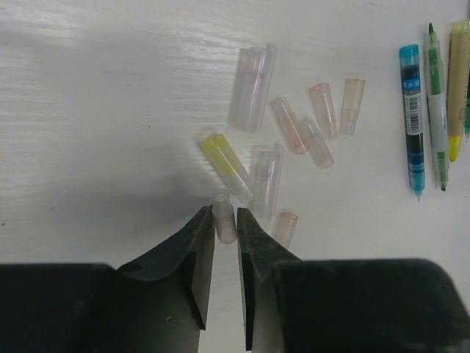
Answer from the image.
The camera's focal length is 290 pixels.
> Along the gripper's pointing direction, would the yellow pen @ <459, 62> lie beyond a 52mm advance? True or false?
true
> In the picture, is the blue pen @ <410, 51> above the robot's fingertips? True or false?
True.
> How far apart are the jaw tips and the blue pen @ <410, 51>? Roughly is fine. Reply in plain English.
Approximately 148mm.
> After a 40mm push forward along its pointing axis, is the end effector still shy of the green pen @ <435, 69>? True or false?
true
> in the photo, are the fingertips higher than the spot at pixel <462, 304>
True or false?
True.
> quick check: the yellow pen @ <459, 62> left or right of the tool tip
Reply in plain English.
Going by the photo, right.
